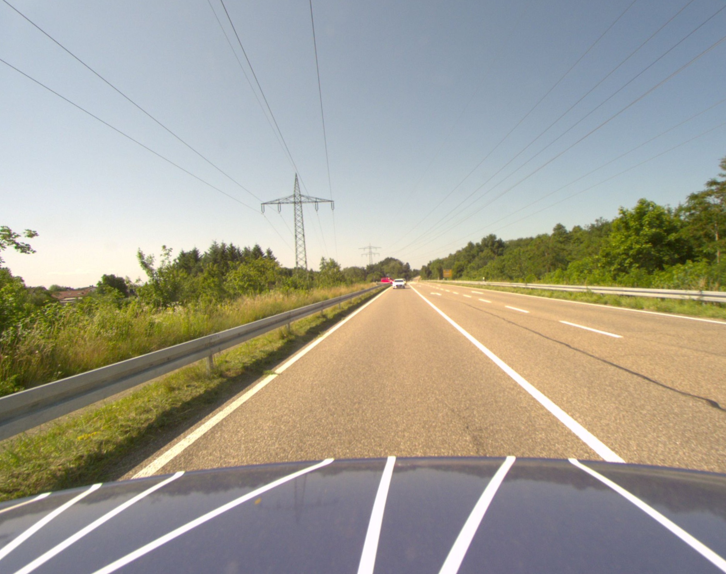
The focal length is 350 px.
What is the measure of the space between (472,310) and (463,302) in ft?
15.9

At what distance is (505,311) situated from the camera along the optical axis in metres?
14.8

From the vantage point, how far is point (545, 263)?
37.9 m

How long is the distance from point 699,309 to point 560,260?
98.4 ft

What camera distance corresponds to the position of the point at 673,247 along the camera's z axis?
21.5 metres

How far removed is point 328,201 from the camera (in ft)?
246

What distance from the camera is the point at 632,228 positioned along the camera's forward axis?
22.7m

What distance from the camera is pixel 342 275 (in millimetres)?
55557

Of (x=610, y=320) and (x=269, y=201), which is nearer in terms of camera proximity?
(x=610, y=320)

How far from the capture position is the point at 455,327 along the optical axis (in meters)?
10.9

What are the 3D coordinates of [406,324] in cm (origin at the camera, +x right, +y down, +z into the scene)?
(159, 130, 1221)

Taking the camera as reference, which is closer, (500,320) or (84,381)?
(84,381)

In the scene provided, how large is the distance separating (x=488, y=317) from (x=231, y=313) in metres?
11.0

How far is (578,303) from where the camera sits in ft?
54.2

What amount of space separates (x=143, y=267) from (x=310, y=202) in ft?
175

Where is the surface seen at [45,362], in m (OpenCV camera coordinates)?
(-5.96, 1.41, 7.30)

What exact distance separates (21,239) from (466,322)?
45.8 feet

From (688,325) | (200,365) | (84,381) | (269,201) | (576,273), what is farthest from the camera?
(269,201)

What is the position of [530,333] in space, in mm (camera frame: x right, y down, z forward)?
(4658, 1264, 9340)

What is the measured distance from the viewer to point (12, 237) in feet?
37.3

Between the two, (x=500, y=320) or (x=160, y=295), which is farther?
(x=160, y=295)

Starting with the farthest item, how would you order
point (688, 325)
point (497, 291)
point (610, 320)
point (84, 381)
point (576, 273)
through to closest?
point (497, 291) > point (576, 273) > point (610, 320) > point (688, 325) > point (84, 381)

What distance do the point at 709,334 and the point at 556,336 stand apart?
3638 millimetres
